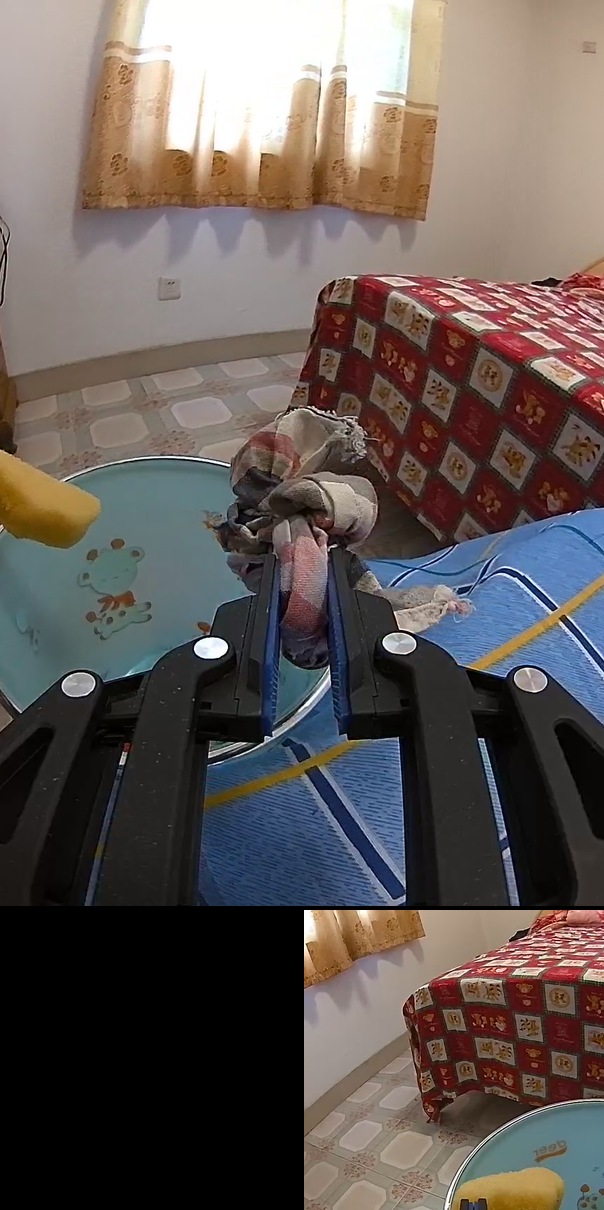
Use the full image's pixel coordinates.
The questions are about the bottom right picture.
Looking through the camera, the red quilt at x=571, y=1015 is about 74cm away.
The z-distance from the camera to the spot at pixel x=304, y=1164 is 125cm.
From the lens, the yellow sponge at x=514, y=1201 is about 13cm away.
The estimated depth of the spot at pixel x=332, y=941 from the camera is 144cm.
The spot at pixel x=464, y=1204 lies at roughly 11cm from the camera.
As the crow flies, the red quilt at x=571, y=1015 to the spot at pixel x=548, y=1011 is 6cm.
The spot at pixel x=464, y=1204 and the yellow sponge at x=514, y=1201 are 3cm apart.
